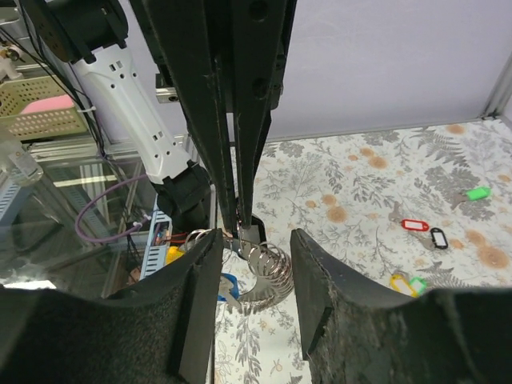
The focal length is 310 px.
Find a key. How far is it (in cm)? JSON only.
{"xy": [461, 198], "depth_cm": 60.9}
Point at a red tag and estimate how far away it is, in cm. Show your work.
Pixel: (410, 224)
Endpoints: (401, 223), (428, 226)
Size in pixels = sqrt((428 - 401)^2 + (226 - 223)^2) = 27 px
Physical size: about 4.7 cm
Distance = focal length * physical size / size in pixels = 310 * 4.7 / 27 = 54.0 cm
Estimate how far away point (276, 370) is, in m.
0.429
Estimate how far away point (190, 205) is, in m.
0.518
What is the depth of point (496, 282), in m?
0.489
